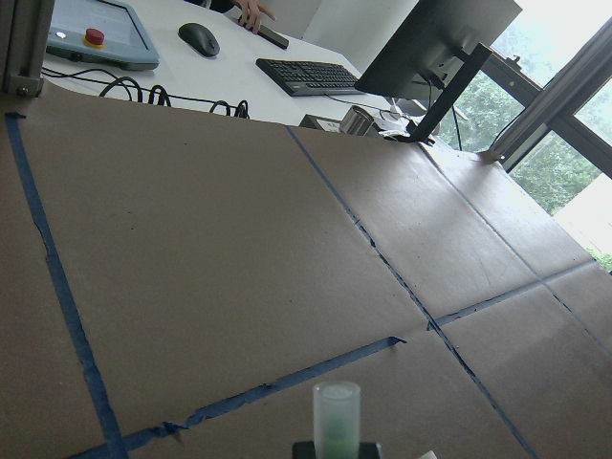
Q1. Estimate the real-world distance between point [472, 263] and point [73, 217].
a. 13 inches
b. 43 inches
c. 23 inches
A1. c. 23 inches

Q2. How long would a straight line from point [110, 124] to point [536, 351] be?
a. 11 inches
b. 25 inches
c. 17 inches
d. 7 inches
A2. b. 25 inches

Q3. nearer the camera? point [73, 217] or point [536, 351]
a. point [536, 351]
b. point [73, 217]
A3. b. point [73, 217]

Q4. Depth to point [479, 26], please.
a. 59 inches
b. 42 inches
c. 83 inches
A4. b. 42 inches

